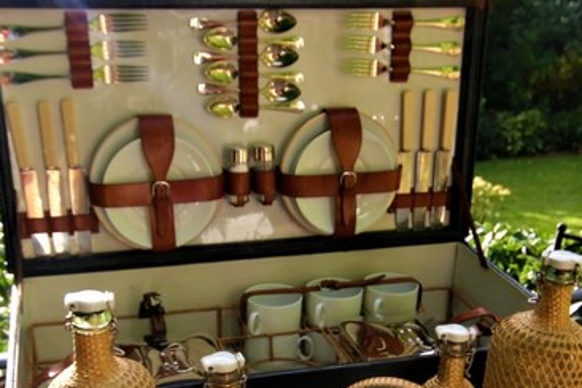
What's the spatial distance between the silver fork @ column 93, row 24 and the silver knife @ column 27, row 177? 0.22 m
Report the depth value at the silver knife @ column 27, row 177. 1.54 m
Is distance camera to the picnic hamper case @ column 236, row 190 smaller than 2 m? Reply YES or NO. YES
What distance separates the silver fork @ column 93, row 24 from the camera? 1.49 m
